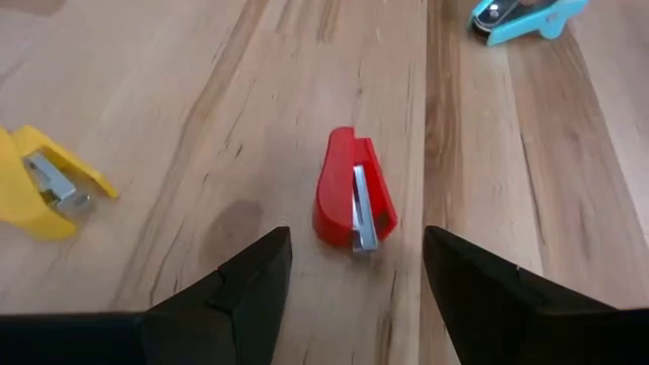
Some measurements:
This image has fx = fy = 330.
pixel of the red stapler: [352, 204]
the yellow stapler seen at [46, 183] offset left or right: 10 centimeters left
